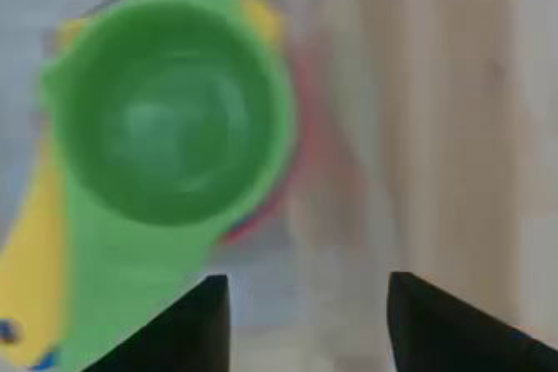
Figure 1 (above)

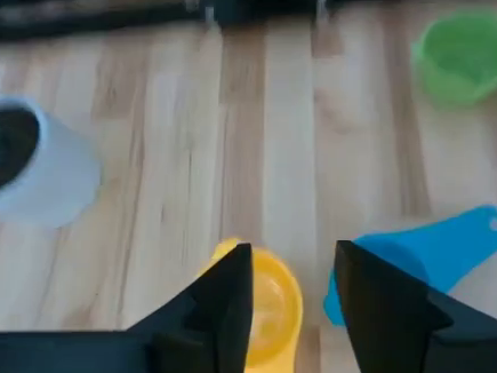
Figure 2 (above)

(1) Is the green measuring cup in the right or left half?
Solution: right
